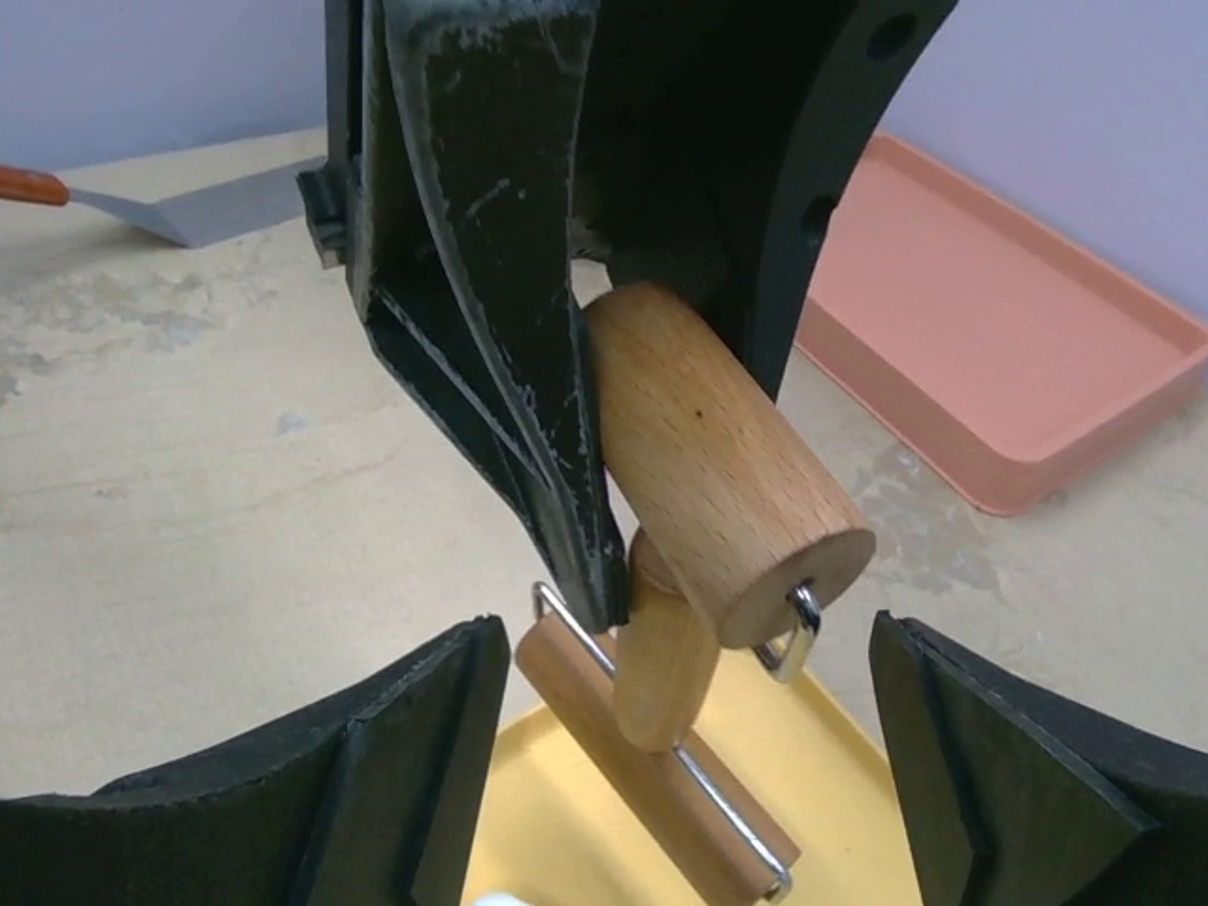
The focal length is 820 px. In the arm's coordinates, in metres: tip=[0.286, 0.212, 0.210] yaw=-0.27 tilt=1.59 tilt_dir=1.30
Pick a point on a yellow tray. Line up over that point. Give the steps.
Yellow tray: pixel (565, 850)
Going straight down, the gripper lands at: (684, 642)
Offset right in the image ≈ -0.029 m
Offset up in the image ≈ 0.025 m, ignoring height (the point only appears below the landing spot because of the viewpoint)
Image right, in the arm's axes = (cos(yaw), sin(yaw)) = (cos(-0.27), sin(-0.27)) = (0.964, -0.267)
Image up, in the arm's axes = (-sin(yaw), cos(yaw)) = (0.267, 0.964)
Move = offset right * image right + offset up * image up = -0.029 * (0.964, -0.267) + 0.025 * (0.267, 0.964) = (-0.021, 0.032) m
Target = tip + move = (0.286, 0.212) + (-0.021, 0.032) = (0.265, 0.244) m
Distance to move = sqrt((-0.021)^2 + 0.032^2) = 0.038 m
Lined up to begin with (within 0.02 m)? 0.038 >= 0.02, so no
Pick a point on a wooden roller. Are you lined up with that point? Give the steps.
Wooden roller: pixel (754, 523)
Going straight down, the gripper lands at: (684, 642)
Offset right in the image ≈ 0.007 m
Offset up in the image ≈ -0.009 m, ignoring height (the point only appears above the landing spot because of the viewpoint)
Image right, in the arm's axes = (cos(yaw), sin(yaw)) = (cos(-0.27), sin(-0.27)) = (0.964, -0.267)
Image up, in the arm's axes = (-sin(yaw), cos(yaw)) = (0.267, 0.964)
Move = offset right * image right + offset up * image up = 0.007 * (0.964, -0.267) + (-0.009) * (0.267, 0.964) = (0.004, -0.011) m
Target = tip + move = (0.286, 0.212) + (0.004, -0.011) = (0.290, 0.201) m
Distance to move = sqrt(0.004^2 + (-0.011)^2) = 0.012 m
Lined up (within 0.02 m)? 0.012 < 0.02, so yes
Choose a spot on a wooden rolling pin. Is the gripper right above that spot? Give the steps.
Wooden rolling pin: pixel (553, 665)
Going straight down, the gripper lands at: (684, 642)
Offset right in the image ≈ -0.032 m
Offset up in the image ≈ 0.043 m, ignoring height (the point only appears below the landing spot because of the viewpoint)
Image right, in the arm's axes = (cos(yaw), sin(yaw)) = (cos(-0.27), sin(-0.27)) = (0.964, -0.267)
Image up, in the arm's axes = (-sin(yaw), cos(yaw)) = (0.267, 0.964)
Move = offset right * image right + offset up * image up = -0.032 * (0.964, -0.267) + 0.043 * (0.267, 0.964) = (-0.019, 0.050) m
Target = tip + move = (0.286, 0.212) + (-0.019, 0.050) = (0.267, 0.262) m
Distance to move = sqrt((-0.019)^2 + 0.050^2) = 0.053 m
Lined up (within 0.02 m)? 0.053 >= 0.02, so no
